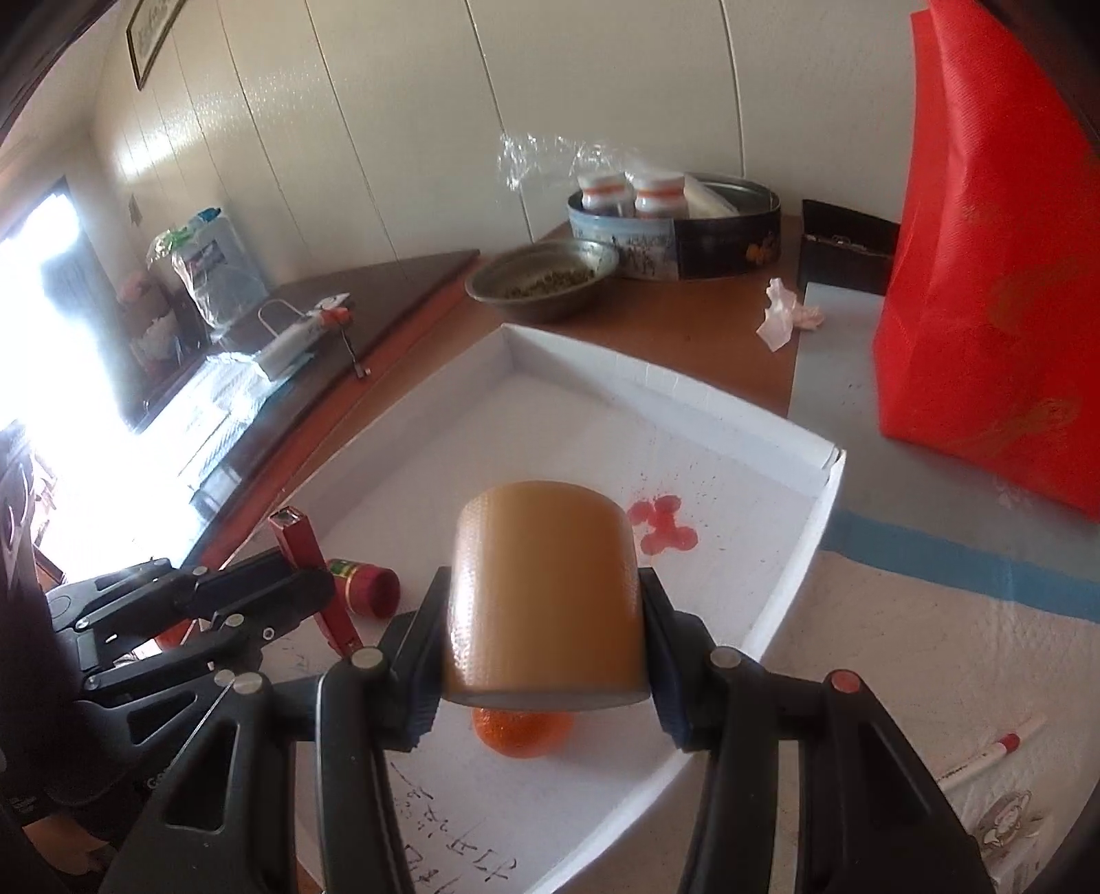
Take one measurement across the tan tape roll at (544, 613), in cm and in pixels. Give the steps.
Real size ≈ 4.3 cm
Opposite edges: (450, 596), (639, 596)
Size in pixels = 639 − 450 = 189 px
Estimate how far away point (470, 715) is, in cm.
16.9
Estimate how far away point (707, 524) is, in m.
0.21
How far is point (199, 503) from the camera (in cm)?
44.4
